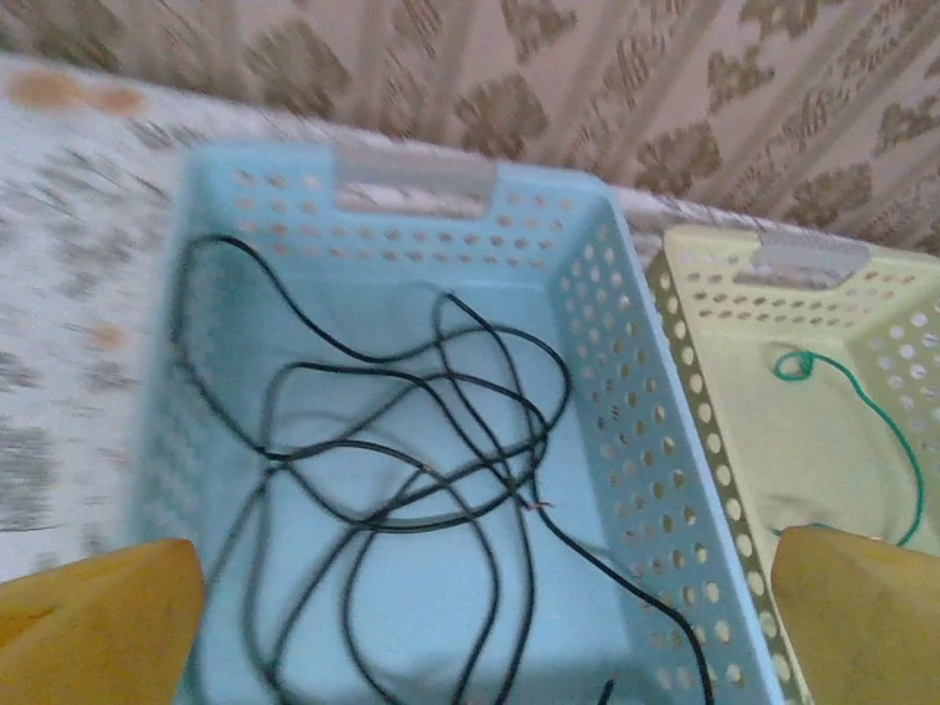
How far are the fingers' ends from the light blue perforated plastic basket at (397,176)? 22.1 cm
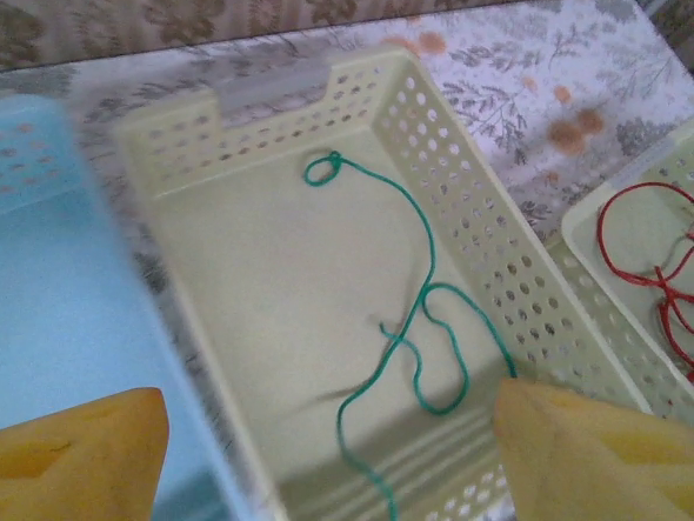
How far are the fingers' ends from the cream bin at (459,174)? 25.5 cm
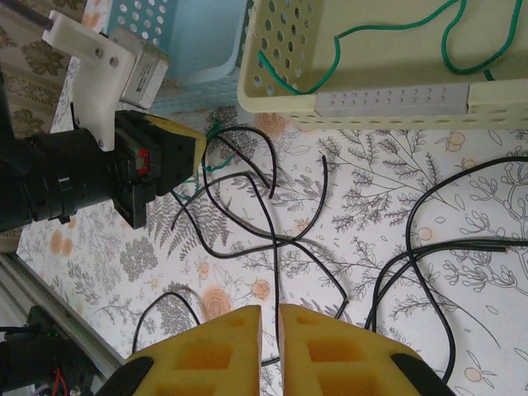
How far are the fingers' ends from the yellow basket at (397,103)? 12.8 cm
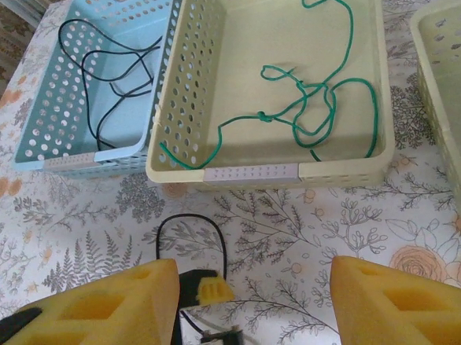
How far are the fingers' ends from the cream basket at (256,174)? 14.0 cm
